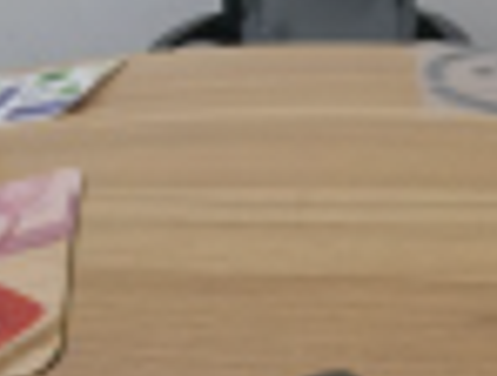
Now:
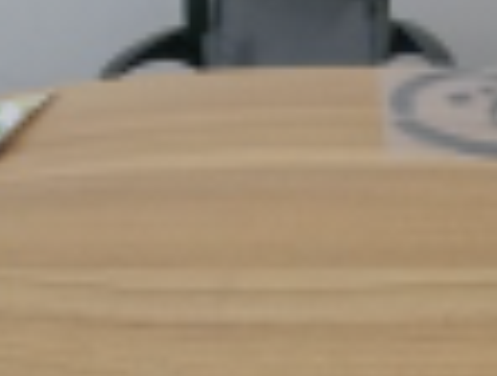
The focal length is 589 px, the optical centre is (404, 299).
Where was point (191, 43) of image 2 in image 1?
[230, 28]
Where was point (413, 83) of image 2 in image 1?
[443, 59]
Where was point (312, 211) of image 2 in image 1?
[367, 150]
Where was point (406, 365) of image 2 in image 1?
[447, 253]
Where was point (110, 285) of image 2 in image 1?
[205, 199]
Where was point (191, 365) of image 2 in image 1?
[279, 251]
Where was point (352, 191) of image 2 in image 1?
[398, 136]
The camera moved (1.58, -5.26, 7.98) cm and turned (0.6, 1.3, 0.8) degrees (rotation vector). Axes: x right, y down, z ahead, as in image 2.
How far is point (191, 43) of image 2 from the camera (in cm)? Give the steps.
Match in image 1: (230, 28)
Lens distortion: too large to triangulate
Depth by eye ≈ 107.3 cm
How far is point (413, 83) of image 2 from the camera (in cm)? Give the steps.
Match in image 1: (443, 59)
Lens distortion: too large to triangulate
Depth by eye ≈ 48.9 cm
